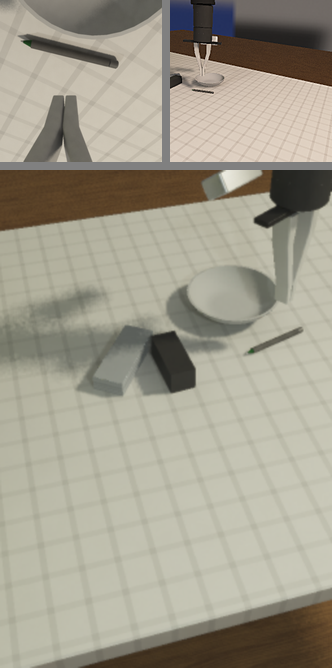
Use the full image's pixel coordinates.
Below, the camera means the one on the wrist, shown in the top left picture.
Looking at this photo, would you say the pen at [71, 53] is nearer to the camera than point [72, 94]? yes
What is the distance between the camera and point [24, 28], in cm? 17.2
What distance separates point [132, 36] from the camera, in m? 0.173
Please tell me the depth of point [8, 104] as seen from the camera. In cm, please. 22.5
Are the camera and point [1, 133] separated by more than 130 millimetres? yes
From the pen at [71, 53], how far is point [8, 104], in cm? 9.8
